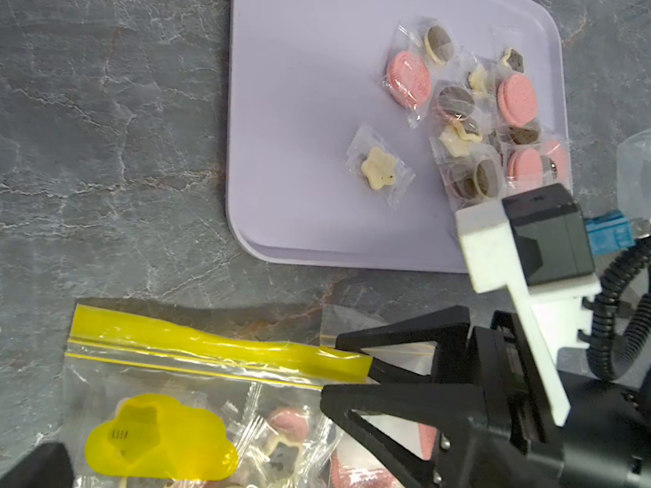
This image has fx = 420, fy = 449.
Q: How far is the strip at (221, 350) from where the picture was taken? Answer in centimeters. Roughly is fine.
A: 24 centimeters
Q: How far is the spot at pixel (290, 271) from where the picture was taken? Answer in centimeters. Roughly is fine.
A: 29 centimeters
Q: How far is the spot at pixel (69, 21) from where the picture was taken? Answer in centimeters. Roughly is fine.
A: 22 centimeters
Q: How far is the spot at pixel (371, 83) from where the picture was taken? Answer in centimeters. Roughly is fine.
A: 35 centimeters
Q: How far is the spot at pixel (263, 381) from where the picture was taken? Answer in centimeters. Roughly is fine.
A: 25 centimeters
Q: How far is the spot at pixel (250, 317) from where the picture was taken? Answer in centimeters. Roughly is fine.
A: 27 centimeters
